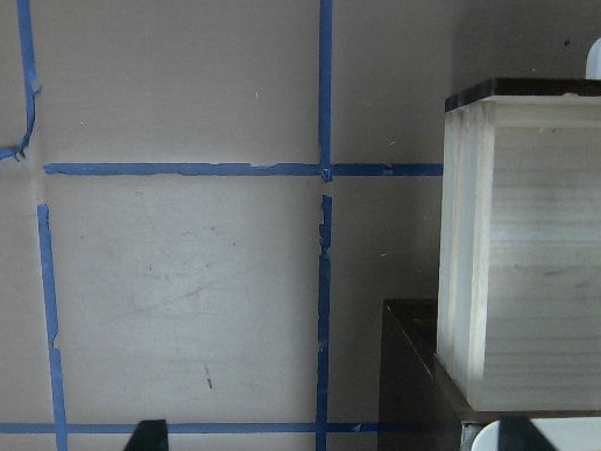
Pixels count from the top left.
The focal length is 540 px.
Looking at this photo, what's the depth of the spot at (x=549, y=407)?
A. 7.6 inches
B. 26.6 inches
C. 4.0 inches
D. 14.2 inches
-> D. 14.2 inches
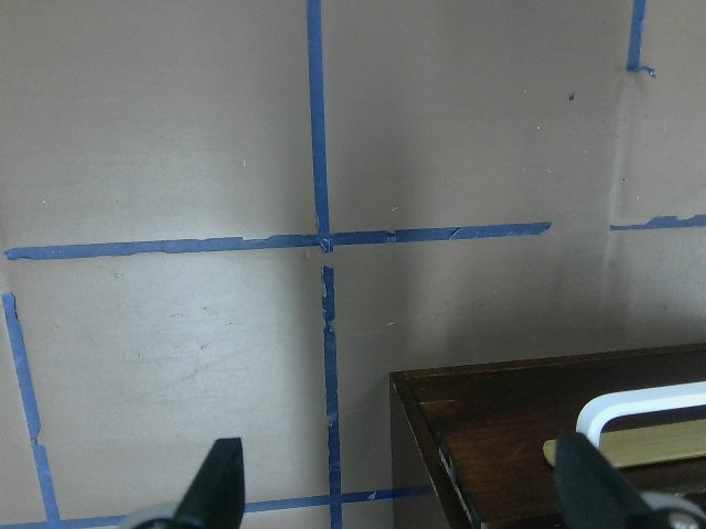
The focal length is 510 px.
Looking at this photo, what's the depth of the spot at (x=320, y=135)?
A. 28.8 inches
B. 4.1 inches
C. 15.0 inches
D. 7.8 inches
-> C. 15.0 inches
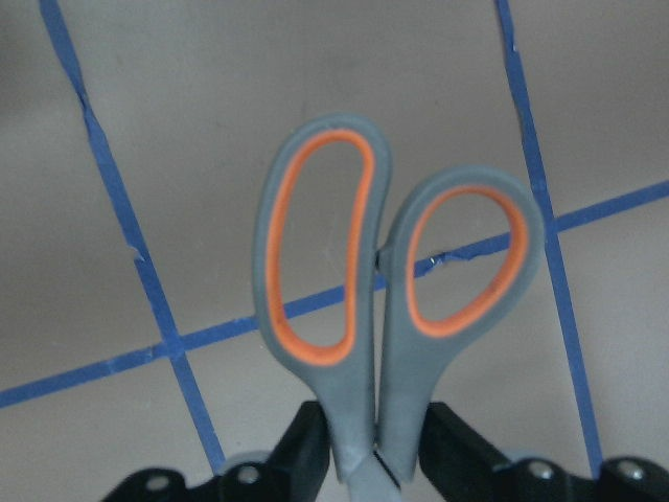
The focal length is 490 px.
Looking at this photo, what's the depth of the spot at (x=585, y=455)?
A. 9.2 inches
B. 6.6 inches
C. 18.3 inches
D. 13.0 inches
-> D. 13.0 inches
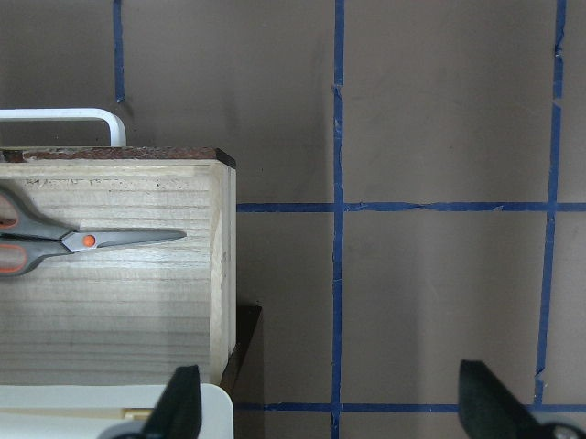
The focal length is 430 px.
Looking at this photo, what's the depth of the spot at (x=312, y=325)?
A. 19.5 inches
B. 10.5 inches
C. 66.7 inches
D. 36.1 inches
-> A. 19.5 inches
